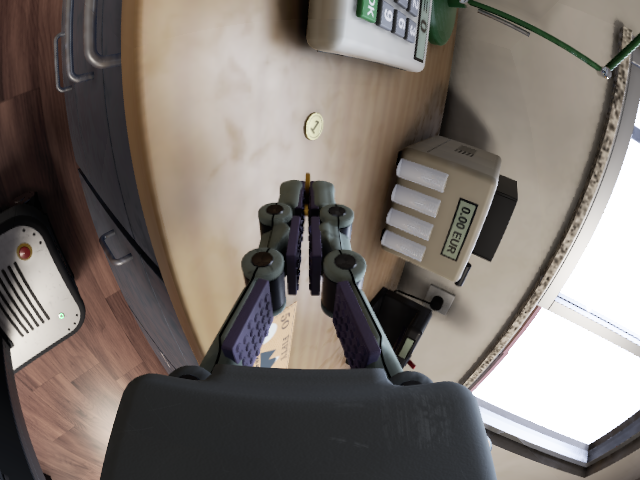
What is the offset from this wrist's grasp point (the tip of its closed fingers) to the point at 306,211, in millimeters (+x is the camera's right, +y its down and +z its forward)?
(0, -3, 9)

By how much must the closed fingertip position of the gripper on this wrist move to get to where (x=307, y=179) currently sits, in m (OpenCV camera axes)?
(0.000, -0.019, 0.005)

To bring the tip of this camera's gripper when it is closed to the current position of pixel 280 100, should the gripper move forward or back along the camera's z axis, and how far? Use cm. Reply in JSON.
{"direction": "forward", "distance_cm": 3.2}

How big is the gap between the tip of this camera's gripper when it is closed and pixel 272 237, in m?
0.035

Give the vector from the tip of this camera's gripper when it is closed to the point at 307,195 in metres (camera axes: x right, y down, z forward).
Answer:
(0.000, -0.011, 0.003)

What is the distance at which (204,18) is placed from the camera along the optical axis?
4.03 inches

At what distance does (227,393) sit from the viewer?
0.150 feet

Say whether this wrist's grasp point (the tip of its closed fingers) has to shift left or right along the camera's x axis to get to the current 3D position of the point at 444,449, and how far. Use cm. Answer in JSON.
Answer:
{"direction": "right", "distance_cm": 2.9}

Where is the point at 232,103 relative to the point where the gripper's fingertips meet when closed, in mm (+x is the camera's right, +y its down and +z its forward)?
(-43, -66, 4)

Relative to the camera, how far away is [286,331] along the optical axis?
0.316m

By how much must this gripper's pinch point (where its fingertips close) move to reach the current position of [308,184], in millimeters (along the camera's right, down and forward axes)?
(1, -16, 4)

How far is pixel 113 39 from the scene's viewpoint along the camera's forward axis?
150mm

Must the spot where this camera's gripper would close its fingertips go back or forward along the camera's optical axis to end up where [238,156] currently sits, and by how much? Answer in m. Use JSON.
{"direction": "forward", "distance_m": 0.025}

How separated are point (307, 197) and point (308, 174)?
0.047ft

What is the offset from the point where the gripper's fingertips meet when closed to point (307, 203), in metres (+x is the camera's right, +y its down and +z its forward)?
(0.000, -0.007, 0.005)

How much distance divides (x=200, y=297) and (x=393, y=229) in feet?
1.069

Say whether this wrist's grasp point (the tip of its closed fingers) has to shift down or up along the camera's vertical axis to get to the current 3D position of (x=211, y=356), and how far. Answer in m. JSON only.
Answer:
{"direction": "down", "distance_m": 0.045}

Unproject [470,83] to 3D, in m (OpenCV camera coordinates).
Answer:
(0.315, -0.327, 0.468)

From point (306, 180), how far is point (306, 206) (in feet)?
0.044

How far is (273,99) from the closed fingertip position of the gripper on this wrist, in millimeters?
87
